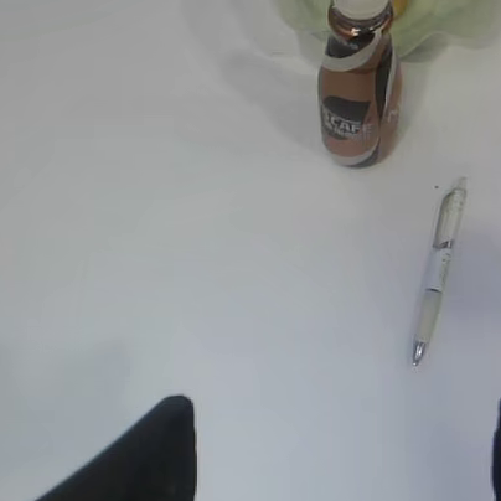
Prompt: Looking at this photo, what's the depth of the bottle @ (357, 101)? Use a full sentence.
Response: The z-distance from the camera to the bottle @ (357, 101) is 389mm.

Prompt: In this picture, the bottle @ (357, 101) is left of the gripper or right? Use a full sentence.
Response: To line up with the bottle @ (357, 101), the gripper must shift right.

Prompt: How far must the jaws travel forward to reach the level of the pen @ (438, 274)? Use a full sentence.
Response: The forward offset of the pen @ (438, 274) from the gripper's fingertips along the gripper's pointing direction is 300mm.

